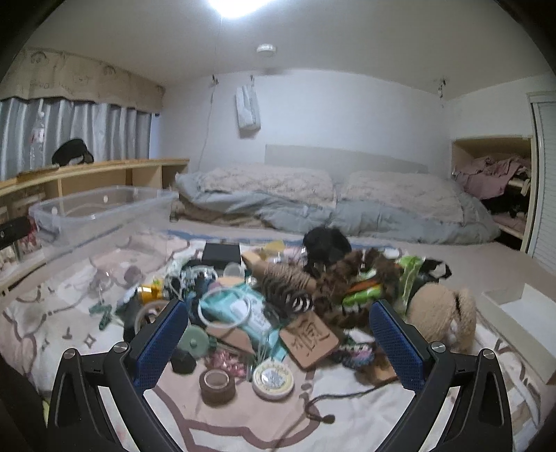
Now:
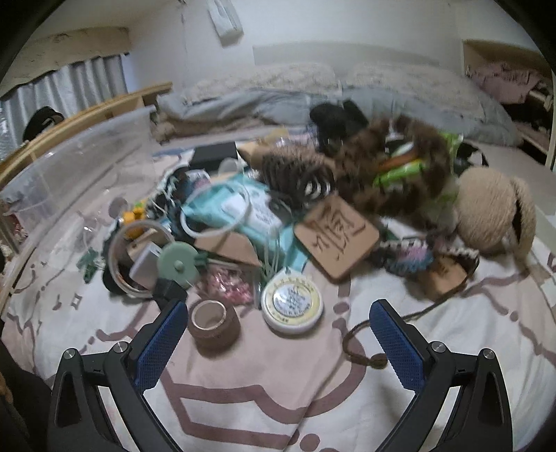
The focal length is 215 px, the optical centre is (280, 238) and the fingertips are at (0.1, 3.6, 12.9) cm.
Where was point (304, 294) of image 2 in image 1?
[281, 375]
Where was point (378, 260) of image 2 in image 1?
[337, 357]
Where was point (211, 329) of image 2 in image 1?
[217, 388]
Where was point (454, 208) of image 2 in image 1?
[406, 319]
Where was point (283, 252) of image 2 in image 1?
[270, 346]
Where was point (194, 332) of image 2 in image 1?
[204, 388]
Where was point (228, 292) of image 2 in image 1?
[228, 368]
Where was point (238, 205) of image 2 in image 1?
[242, 309]
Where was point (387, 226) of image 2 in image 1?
[348, 334]
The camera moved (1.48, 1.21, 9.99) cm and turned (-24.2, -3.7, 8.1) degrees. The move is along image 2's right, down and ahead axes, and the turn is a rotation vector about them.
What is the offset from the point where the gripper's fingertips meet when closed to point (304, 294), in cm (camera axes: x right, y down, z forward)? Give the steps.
Match in image 1: (281, 375)
Lens distortion: too large to triangulate
Estimated depth ≈ 17.4 cm
Right of the camera ≈ 2.0 cm
Down from the camera ≈ 4.7 cm
Offset = (right, down, depth) − fingertips = (2.0, 4.7, 17.4) − (0.1, 3.6, 12.9) = (1.9, 1.1, 4.5) cm
Between the fingers? no
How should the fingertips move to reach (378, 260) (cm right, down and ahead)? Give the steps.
Match in image 1: (337, 357)
Lens distortion: too large to triangulate
Estimated depth ≈ 20.1 cm
Right of the camera ≈ 10.0 cm
Down from the camera ≈ 2.2 cm
Offset = (right, down, depth) − fingertips = (10.0, 2.2, 20.1) − (0.1, 3.6, 12.9) = (9.9, -1.4, 7.2) cm
Between the fingers? no
